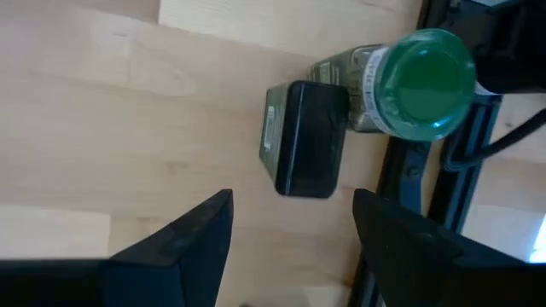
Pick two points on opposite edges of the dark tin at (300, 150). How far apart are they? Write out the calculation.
Actual span ~ 5.7 cm
Edges: (295, 196), (310, 82)
Span in pixels = sqrt((310 - 295)**2 + (196 - 82)**2) = 115 px
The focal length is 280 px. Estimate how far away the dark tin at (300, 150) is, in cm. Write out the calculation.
Depth = focal length * actual span / span in pixels = 280 * 5.7 / 115 = 13.9 cm
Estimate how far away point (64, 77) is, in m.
0.183
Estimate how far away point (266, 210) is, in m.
0.218
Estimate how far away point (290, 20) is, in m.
0.196
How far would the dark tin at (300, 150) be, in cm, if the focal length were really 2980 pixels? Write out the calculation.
Depth = focal length * actual span / span in pixels = 2980 * 5.7 / 115 = 147.7 cm
